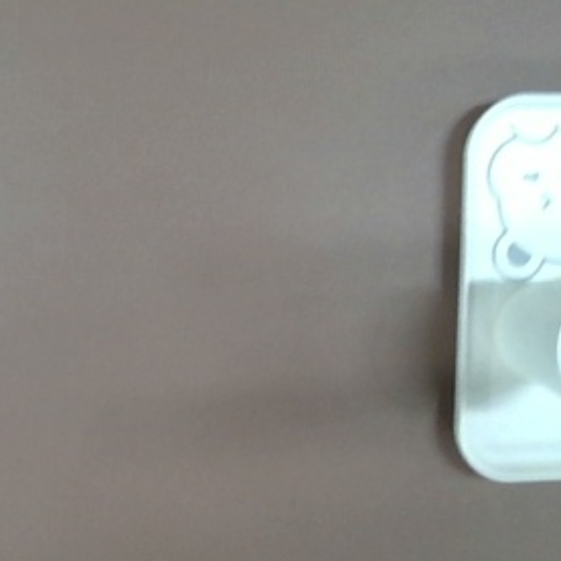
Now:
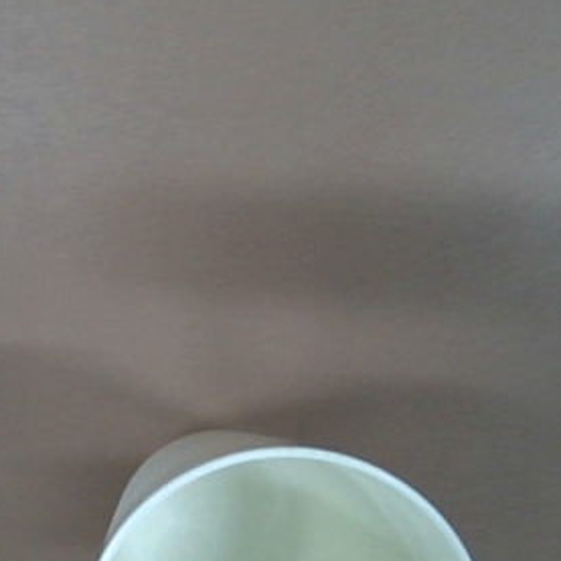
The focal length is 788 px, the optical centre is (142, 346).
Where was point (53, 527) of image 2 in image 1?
out of view
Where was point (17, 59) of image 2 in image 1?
out of view
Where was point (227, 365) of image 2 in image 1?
out of view
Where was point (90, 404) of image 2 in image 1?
out of view
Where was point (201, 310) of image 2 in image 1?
out of view
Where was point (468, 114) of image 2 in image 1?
out of view
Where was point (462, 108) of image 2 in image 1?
out of view
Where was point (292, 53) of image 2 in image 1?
out of view
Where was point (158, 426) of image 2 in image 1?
out of view
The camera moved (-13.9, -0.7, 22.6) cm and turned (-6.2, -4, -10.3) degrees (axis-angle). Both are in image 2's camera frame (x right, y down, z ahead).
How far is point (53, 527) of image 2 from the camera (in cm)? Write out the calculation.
In image 1: out of view, so can't triangulate
Depth ≈ 25.2 cm
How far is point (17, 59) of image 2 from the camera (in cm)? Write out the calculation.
In image 1: out of view, so can't triangulate
Depth ≈ 22.1 cm
